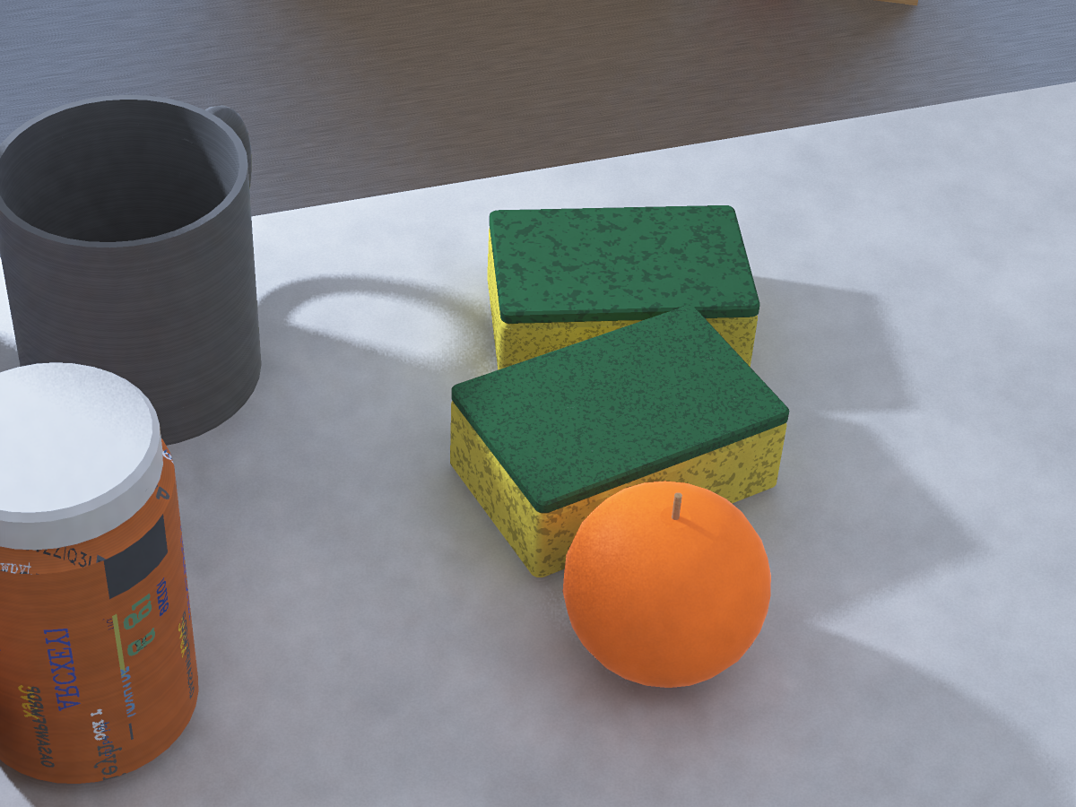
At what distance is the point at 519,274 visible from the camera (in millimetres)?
776

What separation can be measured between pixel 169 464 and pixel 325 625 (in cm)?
11.7

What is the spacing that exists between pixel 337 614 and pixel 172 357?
0.114 meters

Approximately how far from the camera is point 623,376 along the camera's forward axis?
72.9 cm

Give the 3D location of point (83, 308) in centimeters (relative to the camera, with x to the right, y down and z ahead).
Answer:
(-16.0, -3.4, 70.1)

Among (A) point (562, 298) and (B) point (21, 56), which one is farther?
(B) point (21, 56)

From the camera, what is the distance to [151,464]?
1.874ft

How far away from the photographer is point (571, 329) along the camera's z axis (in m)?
0.768

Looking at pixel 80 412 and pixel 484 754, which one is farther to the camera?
pixel 484 754

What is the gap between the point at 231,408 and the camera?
2.491 feet

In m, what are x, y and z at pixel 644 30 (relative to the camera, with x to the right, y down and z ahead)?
(0.127, -0.447, 2.386)

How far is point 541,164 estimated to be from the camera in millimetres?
2178

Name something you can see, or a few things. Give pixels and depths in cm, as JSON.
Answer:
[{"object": "sponge", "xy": [614, 274], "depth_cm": 77.9}]

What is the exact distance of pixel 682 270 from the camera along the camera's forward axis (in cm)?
78.3

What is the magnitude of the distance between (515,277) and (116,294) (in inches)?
6.30

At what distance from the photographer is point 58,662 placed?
0.588 m

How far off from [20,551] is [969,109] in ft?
1.780

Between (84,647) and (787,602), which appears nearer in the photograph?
(84,647)
